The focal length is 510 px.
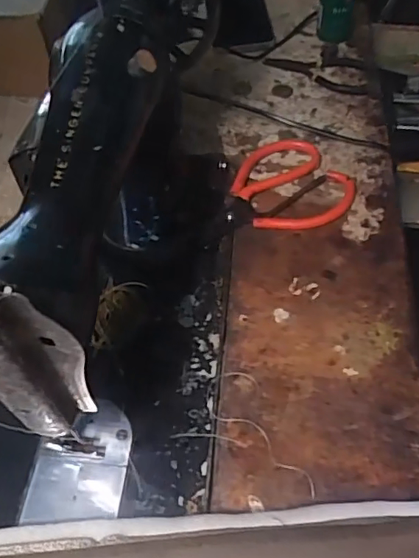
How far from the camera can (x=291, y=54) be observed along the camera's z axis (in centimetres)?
60.5

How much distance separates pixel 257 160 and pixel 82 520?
13.69 inches

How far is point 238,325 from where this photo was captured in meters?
0.416

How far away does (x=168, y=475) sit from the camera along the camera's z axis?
35.3cm

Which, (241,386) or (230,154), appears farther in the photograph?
(230,154)

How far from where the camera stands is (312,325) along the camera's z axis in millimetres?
410

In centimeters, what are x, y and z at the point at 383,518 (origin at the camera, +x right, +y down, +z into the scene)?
(10.7, 14.7, 32.5)

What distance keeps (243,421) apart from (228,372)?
39 mm

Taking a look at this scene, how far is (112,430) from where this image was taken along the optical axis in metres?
0.370

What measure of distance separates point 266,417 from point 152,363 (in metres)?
0.095

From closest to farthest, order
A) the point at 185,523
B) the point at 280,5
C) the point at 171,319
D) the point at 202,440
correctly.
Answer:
the point at 185,523 < the point at 202,440 < the point at 171,319 < the point at 280,5

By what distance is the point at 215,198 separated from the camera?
49.1 centimetres

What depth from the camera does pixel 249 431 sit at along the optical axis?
0.366 meters

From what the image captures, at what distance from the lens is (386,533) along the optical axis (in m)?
0.318

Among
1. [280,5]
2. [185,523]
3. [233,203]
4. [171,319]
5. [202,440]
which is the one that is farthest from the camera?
[280,5]

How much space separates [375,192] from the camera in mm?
484

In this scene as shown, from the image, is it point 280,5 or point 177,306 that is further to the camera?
point 280,5

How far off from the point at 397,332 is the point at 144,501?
0.221 meters

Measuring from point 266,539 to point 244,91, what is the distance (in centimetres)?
45.2

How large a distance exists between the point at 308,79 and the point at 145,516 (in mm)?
478

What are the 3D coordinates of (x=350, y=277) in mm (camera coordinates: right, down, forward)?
(119, -2, 433)

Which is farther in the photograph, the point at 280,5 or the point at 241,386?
the point at 280,5

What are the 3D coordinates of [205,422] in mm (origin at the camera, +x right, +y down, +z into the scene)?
(-3, 102, 372)
